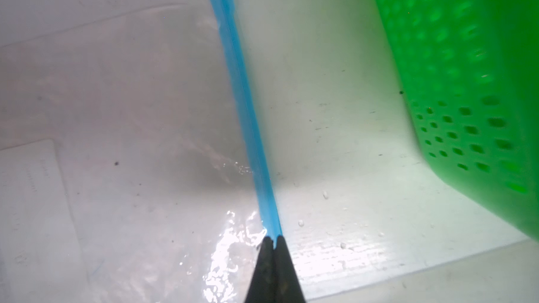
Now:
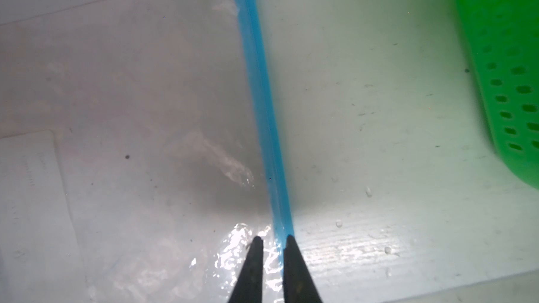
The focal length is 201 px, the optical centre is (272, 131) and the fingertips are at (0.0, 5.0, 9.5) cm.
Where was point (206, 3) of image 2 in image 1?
[191, 20]
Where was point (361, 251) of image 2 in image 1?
[320, 247]
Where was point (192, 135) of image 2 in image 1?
[183, 138]
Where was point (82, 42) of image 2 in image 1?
[78, 59]
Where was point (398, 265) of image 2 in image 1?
[352, 258]
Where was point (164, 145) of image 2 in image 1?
[157, 149]
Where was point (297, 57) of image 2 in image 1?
[269, 71]
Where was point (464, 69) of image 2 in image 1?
[399, 91]
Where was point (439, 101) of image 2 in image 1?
[380, 117]
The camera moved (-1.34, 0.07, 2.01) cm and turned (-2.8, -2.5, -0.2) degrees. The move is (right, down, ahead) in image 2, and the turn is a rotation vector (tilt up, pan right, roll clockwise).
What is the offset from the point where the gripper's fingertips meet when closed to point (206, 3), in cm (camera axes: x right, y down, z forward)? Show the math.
Match in image 1: (191, 20)
Lens distortion: small
With the camera's turn undone = (191, 20) rotated by (2.8, 2.5, 0.2) degrees = (199, 9)
Shift in x = 199 - 206 = -7 px, too small to triangulate
Depth ≈ 11.3 cm
Right of the camera ≈ -3.7 cm
Down from the camera ≈ -6.8 cm
Offset = (right, down, depth) - fingertips = (-3.7, -6.8, 11.3) - (0.0, 5.0, 9.5) = (-3.7, -11.8, 1.8) cm
Between the fingers? no
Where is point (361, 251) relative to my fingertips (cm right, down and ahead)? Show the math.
Match in image 1: (320, 247)
Lens distortion: small
With the camera's turn undone = (320, 247) rotated by (2.8, 2.5, 0.2) degrees = (328, 236)
Shift in x = 328 - 361 = -33 px
Pixels from centre = 328 - 272 = 56 px
Depth = (focal length * move right - pixels from centre * move ahead) / shift = (201 * (-1.34) - 56 * 2.01) / (-33) = (-269.34 - 112.56) / (-33) = -381.9 / (-33) = 11.6 cm
Right of the camera ≈ 5.2 cm
Down from the camera ≈ 6.5 cm
Offset = (right, down, depth) - fingertips = (5.2, 6.5, 11.6) - (0.0, 5.0, 9.5) = (5.2, 1.5, 2.1) cm
Between the fingers? no
